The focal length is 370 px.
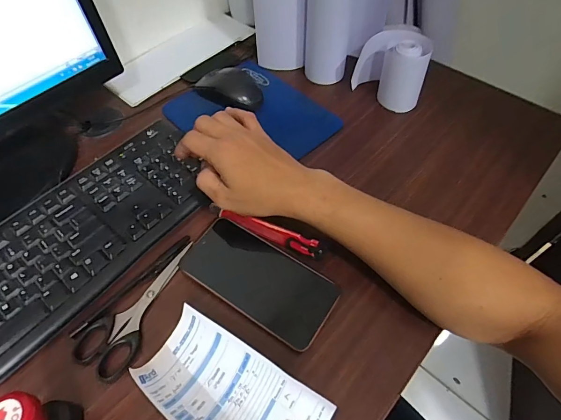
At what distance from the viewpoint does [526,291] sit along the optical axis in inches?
12.47

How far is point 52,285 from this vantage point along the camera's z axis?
0.372m

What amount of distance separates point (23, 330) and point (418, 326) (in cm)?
38.2

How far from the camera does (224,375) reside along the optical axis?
1.102ft

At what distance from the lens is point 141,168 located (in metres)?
0.456

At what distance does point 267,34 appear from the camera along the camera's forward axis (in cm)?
55.7

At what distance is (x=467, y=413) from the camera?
97.6cm

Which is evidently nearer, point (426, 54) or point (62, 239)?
point (62, 239)

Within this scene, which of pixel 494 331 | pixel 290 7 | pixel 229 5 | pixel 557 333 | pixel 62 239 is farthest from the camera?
pixel 229 5

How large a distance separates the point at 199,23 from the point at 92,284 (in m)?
0.506

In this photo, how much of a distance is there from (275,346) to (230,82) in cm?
36.6

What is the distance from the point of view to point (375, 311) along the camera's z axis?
0.369 metres

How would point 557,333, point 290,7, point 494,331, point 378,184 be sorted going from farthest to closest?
point 290,7, point 378,184, point 494,331, point 557,333

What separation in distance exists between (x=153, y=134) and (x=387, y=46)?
13.15 inches

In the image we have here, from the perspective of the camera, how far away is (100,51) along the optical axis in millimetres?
441

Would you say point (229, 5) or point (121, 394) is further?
point (229, 5)

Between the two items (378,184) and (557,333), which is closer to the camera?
(557,333)

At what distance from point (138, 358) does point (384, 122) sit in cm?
43.2

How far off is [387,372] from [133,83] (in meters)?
0.535

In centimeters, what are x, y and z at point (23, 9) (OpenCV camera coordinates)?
(-26.1, -20.4, 37.2)

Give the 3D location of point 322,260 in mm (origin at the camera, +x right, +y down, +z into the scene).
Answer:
(46, 55, 398)

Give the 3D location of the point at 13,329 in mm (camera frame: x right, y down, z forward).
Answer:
(-255, 114, 350)

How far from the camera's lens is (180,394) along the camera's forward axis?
32.3cm
